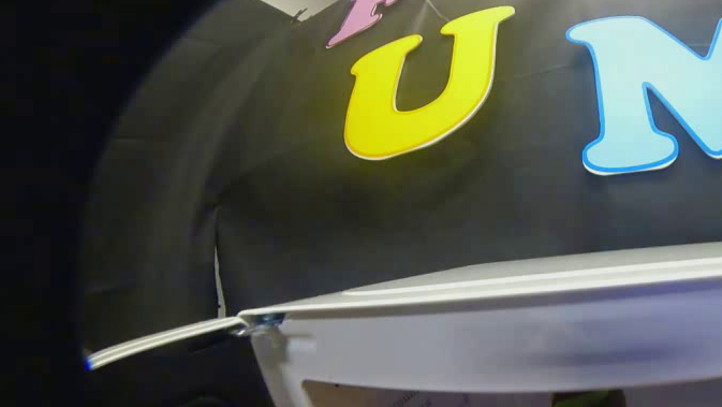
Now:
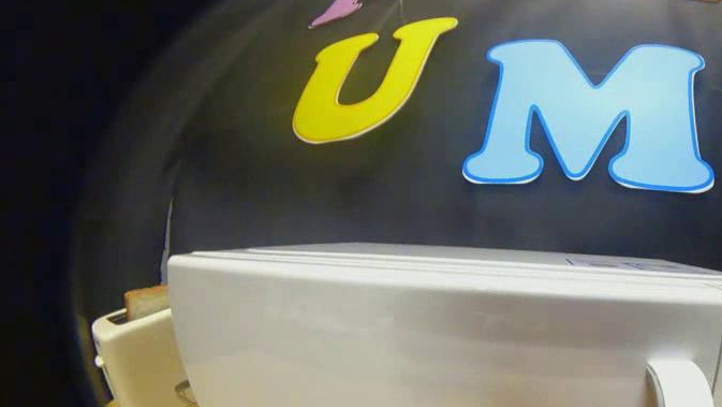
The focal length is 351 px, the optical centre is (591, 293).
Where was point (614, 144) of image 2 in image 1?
out of view
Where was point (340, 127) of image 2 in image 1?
[411, 135]
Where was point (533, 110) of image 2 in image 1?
[647, 87]
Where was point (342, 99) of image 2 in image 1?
[403, 105]
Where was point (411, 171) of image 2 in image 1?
[518, 171]
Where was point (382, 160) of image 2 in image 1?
[476, 164]
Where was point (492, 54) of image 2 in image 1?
[572, 35]
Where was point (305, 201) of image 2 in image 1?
[384, 225]
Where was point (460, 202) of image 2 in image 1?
[588, 199]
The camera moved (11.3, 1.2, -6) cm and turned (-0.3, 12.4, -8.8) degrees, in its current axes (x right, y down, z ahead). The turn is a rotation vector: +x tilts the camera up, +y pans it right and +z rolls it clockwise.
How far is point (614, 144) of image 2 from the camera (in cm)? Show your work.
In image 1: out of view, so can't triangulate
Depth ≈ 43.9 cm
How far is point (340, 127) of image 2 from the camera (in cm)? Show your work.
In image 1: (411, 135)
Lens distortion: too large to triangulate
Depth ≈ 39.5 cm
